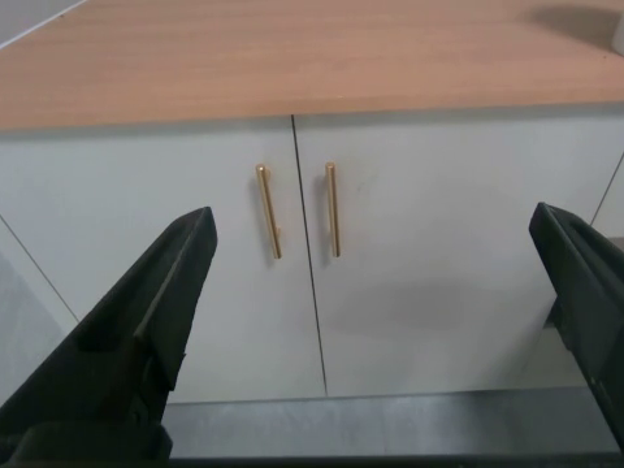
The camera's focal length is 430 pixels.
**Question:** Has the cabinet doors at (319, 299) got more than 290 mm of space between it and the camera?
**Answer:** yes

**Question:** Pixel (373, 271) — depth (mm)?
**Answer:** 623 mm

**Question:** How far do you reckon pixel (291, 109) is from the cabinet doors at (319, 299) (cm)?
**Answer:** 32.9 cm

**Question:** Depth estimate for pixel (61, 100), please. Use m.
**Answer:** 0.458 m

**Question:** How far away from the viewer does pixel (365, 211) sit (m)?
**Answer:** 0.544 m

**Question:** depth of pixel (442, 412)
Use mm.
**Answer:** 954 mm

